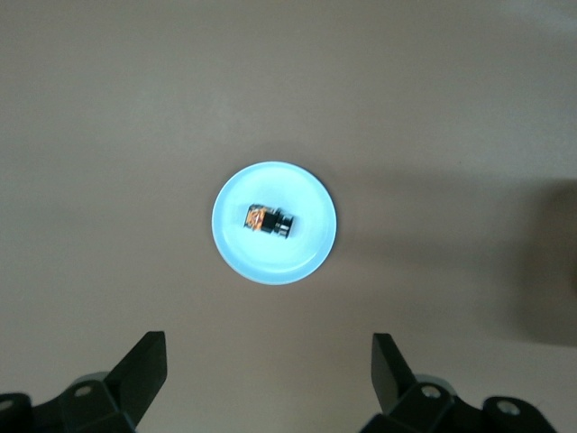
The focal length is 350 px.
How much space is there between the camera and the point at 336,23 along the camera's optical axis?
476 mm

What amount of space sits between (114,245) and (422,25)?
1.847 feet

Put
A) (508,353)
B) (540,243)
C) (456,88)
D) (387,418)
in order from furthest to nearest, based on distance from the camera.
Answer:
(508,353) → (540,243) → (456,88) → (387,418)

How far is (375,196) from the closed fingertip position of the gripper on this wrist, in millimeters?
391

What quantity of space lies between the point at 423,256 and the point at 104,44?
1.862 feet

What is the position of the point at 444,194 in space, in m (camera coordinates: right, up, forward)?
(0.223, 0.038, 0.510)

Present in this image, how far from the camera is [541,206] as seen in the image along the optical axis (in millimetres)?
502

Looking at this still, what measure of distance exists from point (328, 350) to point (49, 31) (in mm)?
646

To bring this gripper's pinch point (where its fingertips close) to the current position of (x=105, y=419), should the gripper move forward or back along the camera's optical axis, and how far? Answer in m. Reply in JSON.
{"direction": "back", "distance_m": 0.079}

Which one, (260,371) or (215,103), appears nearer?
(215,103)

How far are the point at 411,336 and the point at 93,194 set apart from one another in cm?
55.4

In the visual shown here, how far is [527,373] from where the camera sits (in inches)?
21.77

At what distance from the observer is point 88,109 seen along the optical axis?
525 mm

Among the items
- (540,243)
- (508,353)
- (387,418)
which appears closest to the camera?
(387,418)

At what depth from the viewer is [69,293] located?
0.587 meters

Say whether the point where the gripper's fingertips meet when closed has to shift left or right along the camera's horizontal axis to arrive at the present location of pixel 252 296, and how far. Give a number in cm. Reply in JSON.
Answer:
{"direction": "left", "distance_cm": 5.2}

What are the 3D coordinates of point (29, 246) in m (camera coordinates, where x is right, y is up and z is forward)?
(-0.436, -0.044, 0.576)

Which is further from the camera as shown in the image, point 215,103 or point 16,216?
point 16,216

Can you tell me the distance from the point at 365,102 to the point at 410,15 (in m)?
0.126

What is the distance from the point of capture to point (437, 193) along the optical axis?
510 millimetres

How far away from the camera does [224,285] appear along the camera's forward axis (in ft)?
1.849

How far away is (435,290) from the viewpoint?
53.9 centimetres

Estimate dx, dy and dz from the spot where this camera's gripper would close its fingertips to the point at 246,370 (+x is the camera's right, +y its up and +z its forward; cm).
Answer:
(-6.6, -19.2, 42.6)

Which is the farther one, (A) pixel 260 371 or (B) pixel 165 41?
(A) pixel 260 371

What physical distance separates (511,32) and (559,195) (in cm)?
23.5

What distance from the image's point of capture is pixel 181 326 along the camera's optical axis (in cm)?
58.4

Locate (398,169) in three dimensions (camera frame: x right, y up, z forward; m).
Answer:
(0.156, 0.074, 0.508)
